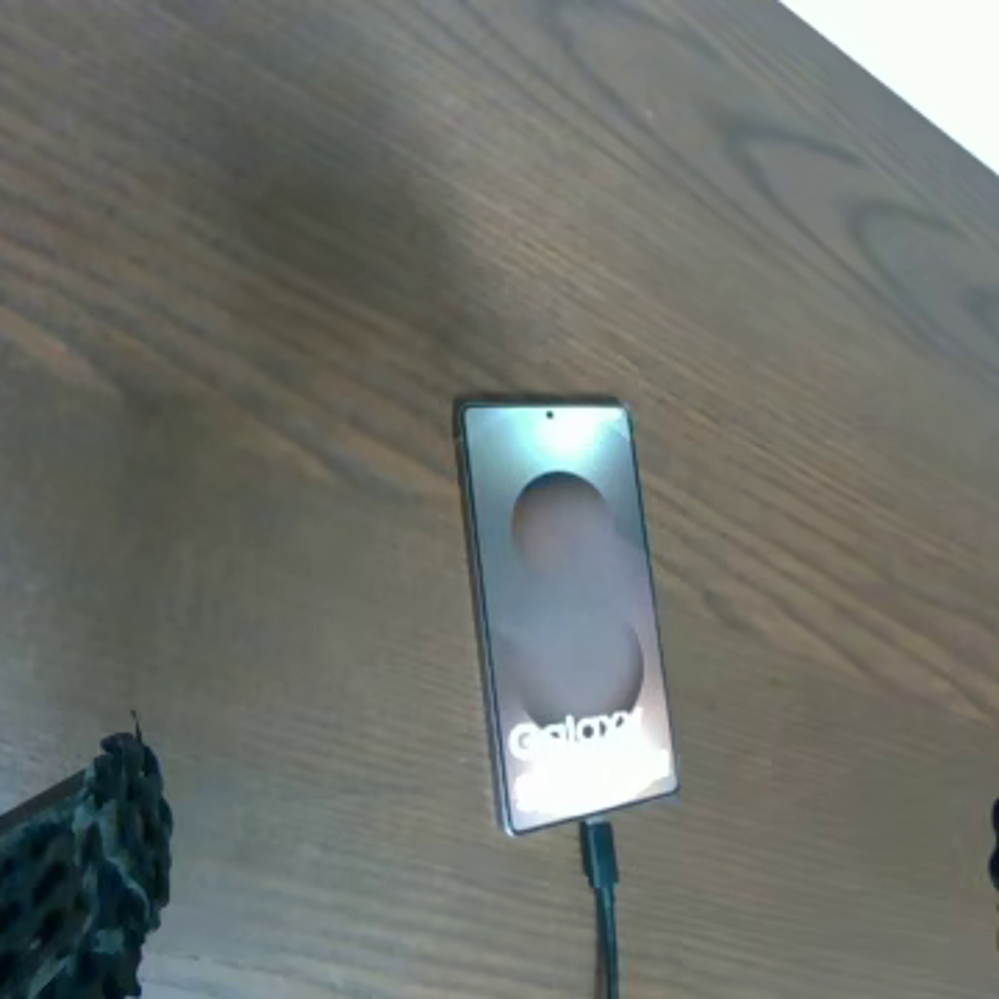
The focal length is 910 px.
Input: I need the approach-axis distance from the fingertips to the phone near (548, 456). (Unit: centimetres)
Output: about 26.0 cm
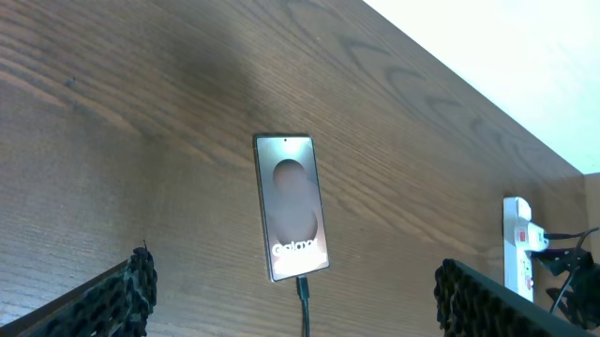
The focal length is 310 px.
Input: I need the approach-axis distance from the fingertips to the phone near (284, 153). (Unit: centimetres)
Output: about 26.1 cm
